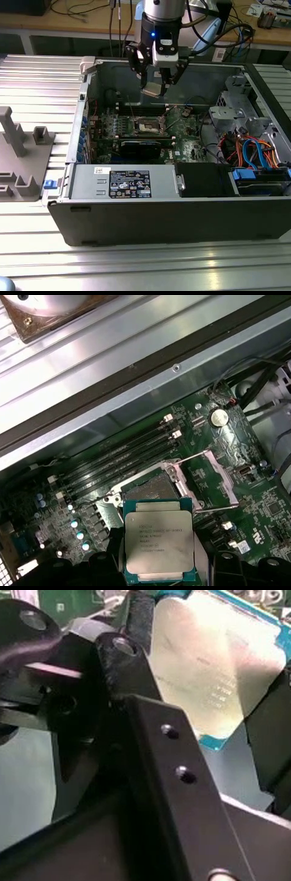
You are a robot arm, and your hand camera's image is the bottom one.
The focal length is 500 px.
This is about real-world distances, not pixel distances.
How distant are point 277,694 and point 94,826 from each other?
0.276ft

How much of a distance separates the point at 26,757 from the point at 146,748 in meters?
0.191

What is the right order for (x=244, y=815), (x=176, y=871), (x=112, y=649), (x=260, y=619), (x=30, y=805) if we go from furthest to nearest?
(x=30, y=805) > (x=260, y=619) > (x=112, y=649) > (x=244, y=815) > (x=176, y=871)

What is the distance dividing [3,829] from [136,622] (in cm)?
13.6

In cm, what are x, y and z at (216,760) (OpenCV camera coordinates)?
(3.8, 1.3, 26.2)

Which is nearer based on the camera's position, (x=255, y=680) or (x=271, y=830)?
(x=271, y=830)

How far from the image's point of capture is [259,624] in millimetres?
136

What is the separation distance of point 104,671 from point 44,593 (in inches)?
7.43

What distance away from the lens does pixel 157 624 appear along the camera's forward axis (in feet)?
0.448

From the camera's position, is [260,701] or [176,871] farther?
[260,701]

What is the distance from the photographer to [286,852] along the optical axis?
83 millimetres

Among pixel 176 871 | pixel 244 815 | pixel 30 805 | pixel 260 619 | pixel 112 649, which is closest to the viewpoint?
pixel 176 871

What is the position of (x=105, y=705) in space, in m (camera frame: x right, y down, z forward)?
(-0.008, -0.006, 0.098)

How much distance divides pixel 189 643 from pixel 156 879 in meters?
0.085

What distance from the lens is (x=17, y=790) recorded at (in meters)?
0.243

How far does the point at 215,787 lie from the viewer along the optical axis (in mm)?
79

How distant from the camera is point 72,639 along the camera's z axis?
0.115 metres

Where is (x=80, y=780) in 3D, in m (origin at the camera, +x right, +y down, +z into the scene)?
(-0.012, 0.008, 0.098)

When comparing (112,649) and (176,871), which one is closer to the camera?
(176,871)

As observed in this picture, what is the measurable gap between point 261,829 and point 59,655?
0.187ft

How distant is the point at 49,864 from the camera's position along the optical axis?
66 mm

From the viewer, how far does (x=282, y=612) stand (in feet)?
0.886

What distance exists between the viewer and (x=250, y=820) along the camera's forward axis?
0.085m
